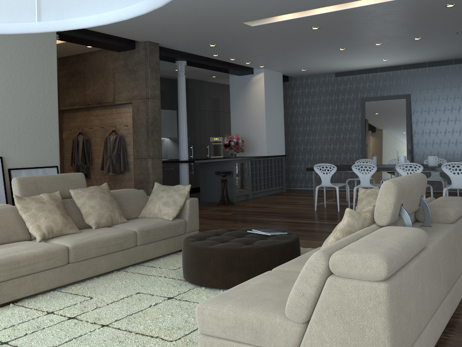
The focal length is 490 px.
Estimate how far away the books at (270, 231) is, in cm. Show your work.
Opposite edges: (248, 231), (286, 231)
Real size ≈ 35.2 cm
Size in the image = 286 − 248 = 38 px
Distance from the camera = focal length × real size ÷ size in the image = 490 × 35.2 ÷ 38 = 453.9 cm
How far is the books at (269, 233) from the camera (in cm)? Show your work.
Opposite edges: (246, 231), (287, 234)
Real size ≈ 37.0 cm
Size in the image = √((287 − 246)² + (234 − 231)²) = 41 px
Distance from the camera = focal length × real size ÷ size in the image = 490 × 37.0 ÷ 41 = 442.2 cm
